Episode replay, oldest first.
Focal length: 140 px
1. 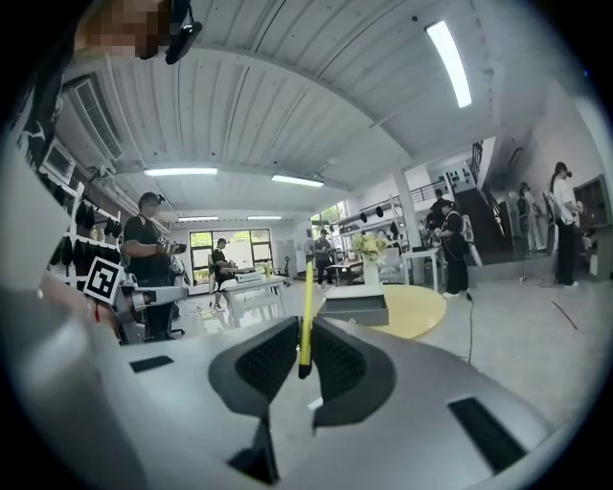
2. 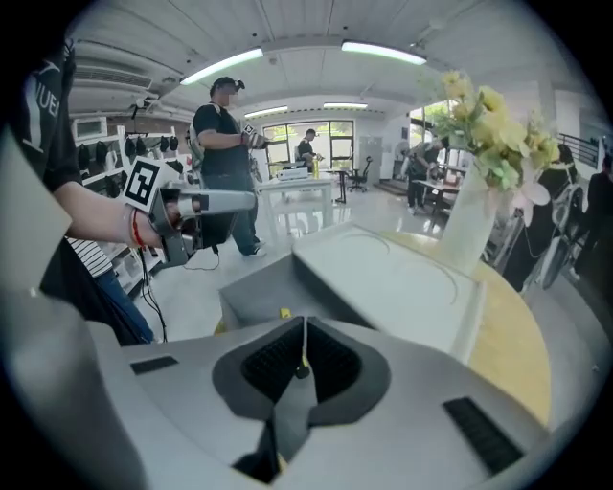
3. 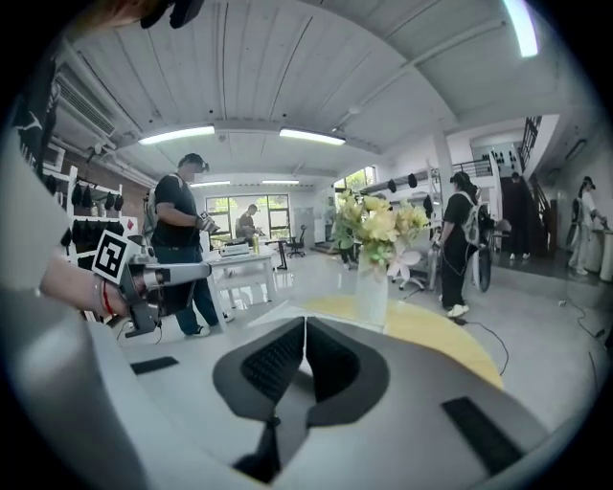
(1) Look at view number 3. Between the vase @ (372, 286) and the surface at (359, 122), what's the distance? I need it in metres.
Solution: 3.284
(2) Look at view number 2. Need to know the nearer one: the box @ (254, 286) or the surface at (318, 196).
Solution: box @ (254, 286)
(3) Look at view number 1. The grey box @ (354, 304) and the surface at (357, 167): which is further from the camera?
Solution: surface at (357, 167)
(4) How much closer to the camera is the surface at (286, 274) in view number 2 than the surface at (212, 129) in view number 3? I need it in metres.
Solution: 1.327
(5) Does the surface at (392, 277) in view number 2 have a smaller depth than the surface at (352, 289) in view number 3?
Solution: yes
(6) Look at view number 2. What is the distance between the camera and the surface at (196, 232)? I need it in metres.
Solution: 0.203
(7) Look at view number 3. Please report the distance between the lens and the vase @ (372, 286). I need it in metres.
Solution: 0.279
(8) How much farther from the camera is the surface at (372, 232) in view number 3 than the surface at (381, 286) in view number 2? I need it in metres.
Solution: 0.101
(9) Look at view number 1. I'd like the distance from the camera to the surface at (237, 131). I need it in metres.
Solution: 1.771
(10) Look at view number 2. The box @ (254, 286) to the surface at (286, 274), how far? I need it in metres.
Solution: 0.057
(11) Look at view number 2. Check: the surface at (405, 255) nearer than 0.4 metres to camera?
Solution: yes
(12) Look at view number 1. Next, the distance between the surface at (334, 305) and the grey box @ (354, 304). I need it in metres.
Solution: 0.087
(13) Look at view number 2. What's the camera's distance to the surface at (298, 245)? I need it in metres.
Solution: 0.239
